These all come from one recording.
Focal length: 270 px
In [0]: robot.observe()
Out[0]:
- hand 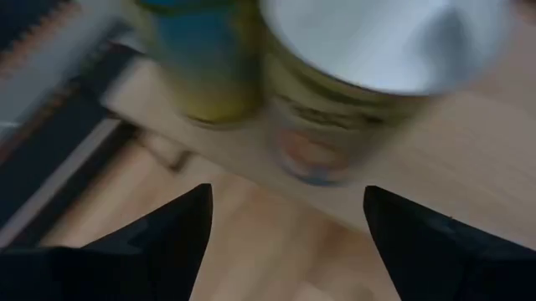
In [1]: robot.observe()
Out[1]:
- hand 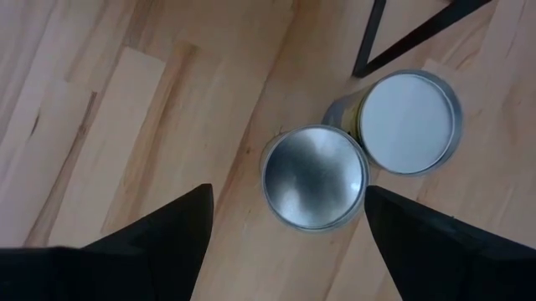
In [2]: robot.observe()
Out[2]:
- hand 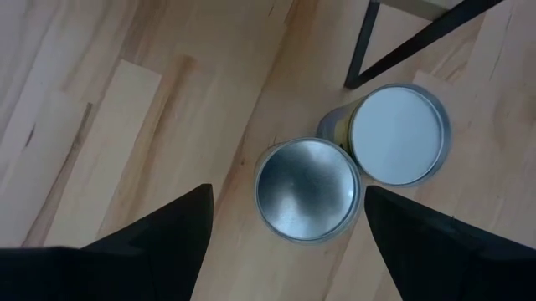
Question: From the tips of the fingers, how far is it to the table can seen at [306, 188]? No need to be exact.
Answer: 7 centimeters

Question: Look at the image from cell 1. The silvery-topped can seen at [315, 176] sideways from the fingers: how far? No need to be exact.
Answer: Right by 2 centimeters

